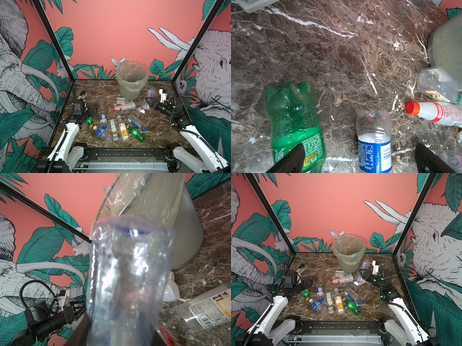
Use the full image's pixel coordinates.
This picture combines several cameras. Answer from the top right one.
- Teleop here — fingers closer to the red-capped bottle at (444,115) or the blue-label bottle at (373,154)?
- The blue-label bottle.
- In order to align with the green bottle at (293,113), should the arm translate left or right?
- Left.
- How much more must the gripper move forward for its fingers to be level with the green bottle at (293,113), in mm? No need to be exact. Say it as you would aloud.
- Forty-nine millimetres.
